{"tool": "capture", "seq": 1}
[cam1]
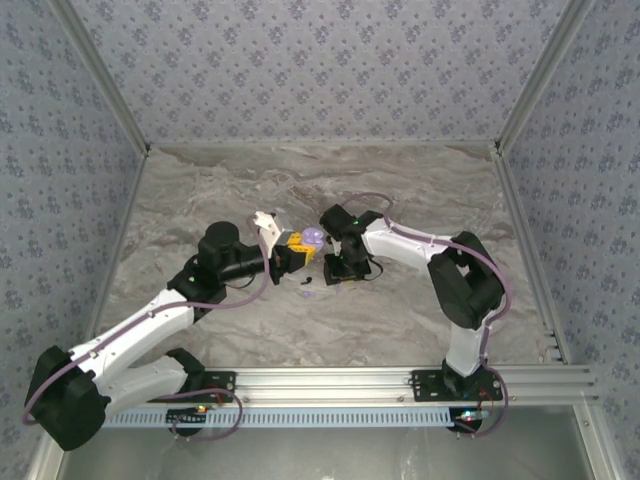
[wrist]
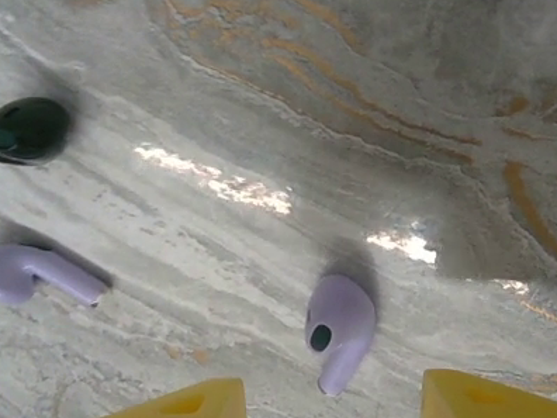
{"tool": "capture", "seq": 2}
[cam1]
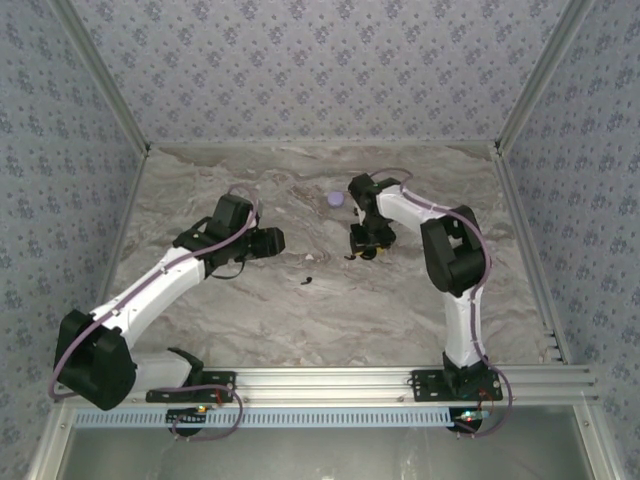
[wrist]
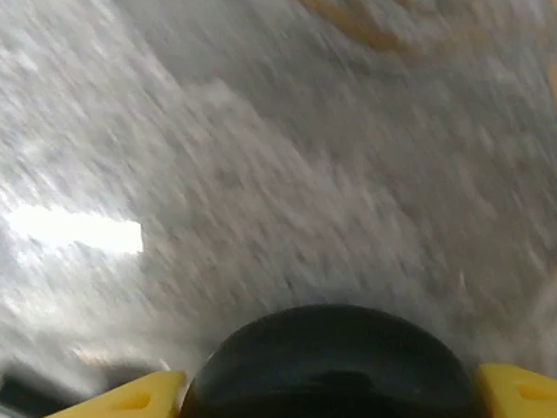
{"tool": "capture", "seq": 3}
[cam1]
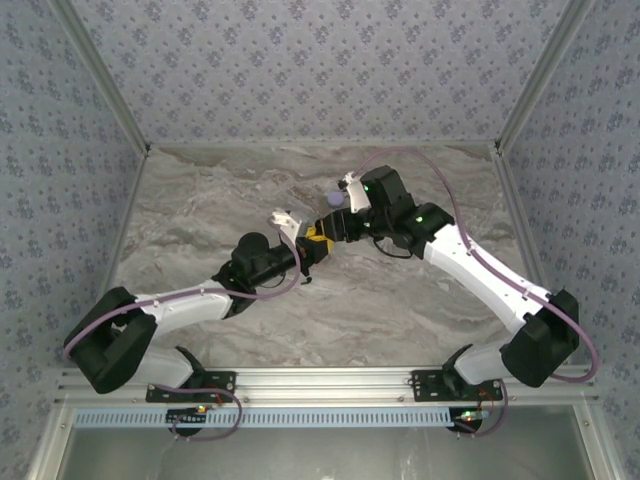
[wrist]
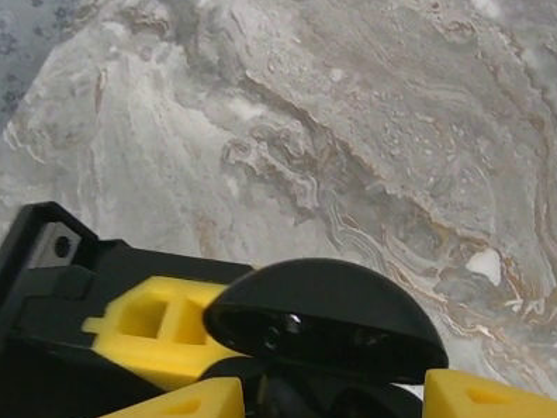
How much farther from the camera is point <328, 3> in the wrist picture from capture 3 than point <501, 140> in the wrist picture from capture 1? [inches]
13.1 inches.

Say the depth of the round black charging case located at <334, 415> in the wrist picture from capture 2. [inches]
2.9 inches.

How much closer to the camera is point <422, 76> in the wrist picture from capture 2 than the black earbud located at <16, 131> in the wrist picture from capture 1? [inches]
1.5 inches.

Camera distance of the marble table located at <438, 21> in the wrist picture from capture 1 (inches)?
3.5 inches.

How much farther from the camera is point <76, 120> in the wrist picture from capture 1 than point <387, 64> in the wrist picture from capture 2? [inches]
1.9 inches.

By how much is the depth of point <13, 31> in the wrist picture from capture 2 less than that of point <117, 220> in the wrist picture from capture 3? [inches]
16.2 inches.

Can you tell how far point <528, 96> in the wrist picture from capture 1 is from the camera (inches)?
3.5 inches.

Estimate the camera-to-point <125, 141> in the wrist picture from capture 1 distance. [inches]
4.7 inches.

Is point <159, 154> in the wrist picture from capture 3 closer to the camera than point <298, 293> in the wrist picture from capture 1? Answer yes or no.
No.

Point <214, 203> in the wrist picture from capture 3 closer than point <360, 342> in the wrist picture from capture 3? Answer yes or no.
No.

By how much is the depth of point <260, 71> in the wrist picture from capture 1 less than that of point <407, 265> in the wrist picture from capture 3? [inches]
9.2 inches.

